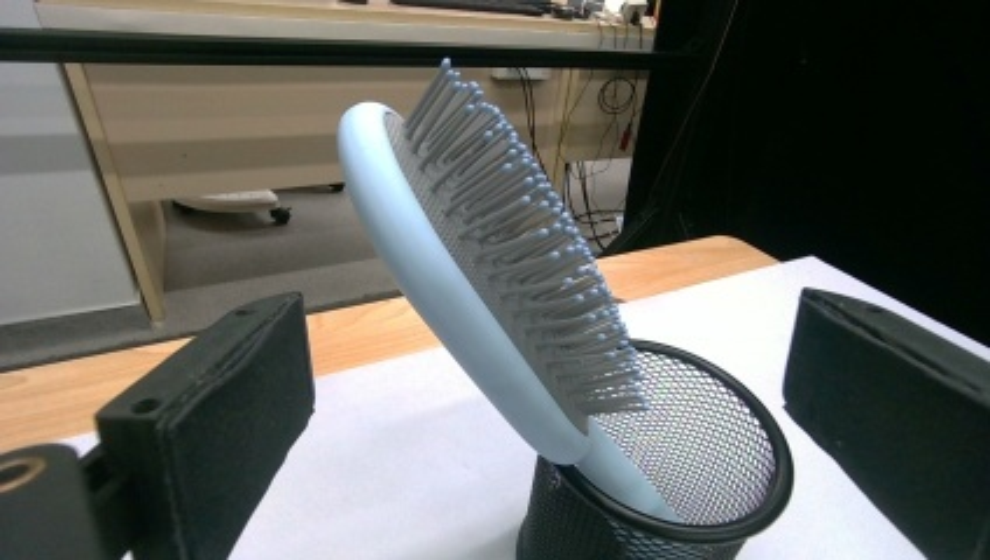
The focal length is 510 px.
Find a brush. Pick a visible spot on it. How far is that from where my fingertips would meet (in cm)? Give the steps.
Where the fingertips would meet: pixel (539, 313), depth ≈ 11.4 cm
Brush: pixel (482, 250), depth ≈ 11.4 cm
Forward = object depth − fingertip depth = 11.4 − 11.4 = 0.0 cm
Right of the fingertips ≈ -1.3 cm
Down from the fingertips ≈ -1.4 cm
Distance = √(forward² + right² + down²) = √(0.0² + (-1.3)² + (-1.4)²) = 1.9 cm
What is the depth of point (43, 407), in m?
0.303
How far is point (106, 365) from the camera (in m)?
0.338
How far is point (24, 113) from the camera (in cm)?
95.5
